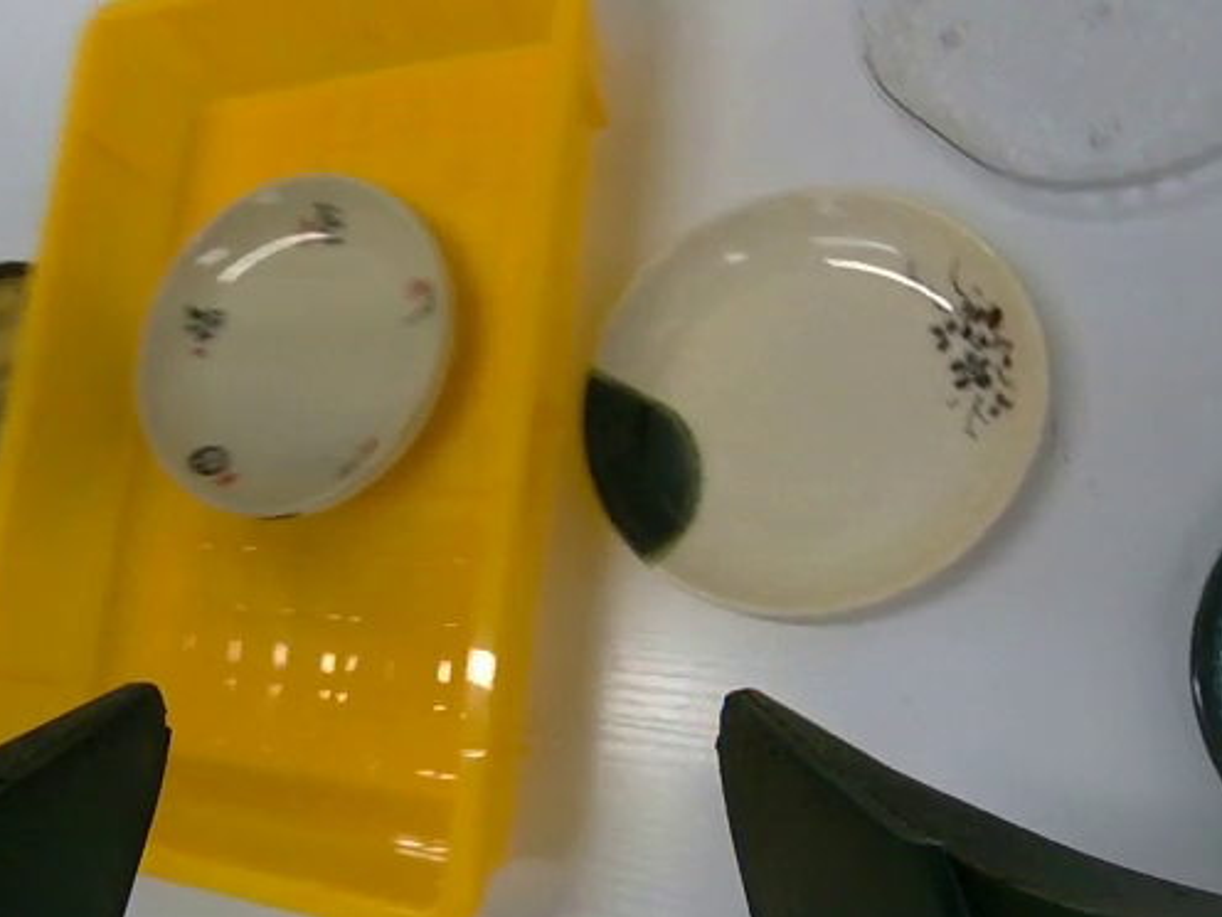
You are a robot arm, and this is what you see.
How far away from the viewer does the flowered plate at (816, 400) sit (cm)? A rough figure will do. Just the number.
34

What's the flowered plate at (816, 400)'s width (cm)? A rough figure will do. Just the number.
15

